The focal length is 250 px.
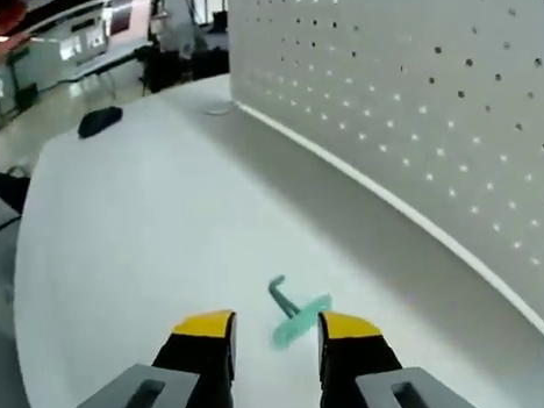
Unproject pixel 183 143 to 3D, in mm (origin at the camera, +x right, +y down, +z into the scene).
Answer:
(-120, -81, 309)

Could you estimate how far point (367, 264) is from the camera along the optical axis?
0.177m

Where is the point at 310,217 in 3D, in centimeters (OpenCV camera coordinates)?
(3.4, 1.2, 21.3)

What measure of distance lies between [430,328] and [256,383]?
12.4 cm

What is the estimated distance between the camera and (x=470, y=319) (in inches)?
5.13

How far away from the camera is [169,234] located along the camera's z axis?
0.198m

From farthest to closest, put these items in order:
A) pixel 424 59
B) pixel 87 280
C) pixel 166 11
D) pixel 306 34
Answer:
pixel 166 11 → pixel 306 34 → pixel 87 280 → pixel 424 59

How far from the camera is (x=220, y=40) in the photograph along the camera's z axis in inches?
85.21

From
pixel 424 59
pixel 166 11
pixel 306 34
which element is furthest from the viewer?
pixel 166 11

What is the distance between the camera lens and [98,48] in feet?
10.106

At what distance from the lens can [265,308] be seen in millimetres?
154

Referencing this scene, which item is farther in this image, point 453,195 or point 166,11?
point 166,11

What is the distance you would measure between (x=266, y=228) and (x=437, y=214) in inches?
6.06

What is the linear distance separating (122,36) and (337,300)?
3.082 feet

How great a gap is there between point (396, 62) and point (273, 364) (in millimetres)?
234

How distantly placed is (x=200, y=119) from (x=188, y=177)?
154 mm

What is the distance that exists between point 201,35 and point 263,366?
399.7 centimetres

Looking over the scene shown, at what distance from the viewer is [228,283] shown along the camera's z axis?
168 mm

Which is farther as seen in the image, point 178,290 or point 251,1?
point 251,1

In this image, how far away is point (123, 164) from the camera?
0.912 feet

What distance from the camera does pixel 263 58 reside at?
0.941 feet

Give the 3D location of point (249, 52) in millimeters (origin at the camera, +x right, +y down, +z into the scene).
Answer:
(-33, -215, 303)

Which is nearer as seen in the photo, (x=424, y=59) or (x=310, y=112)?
(x=424, y=59)
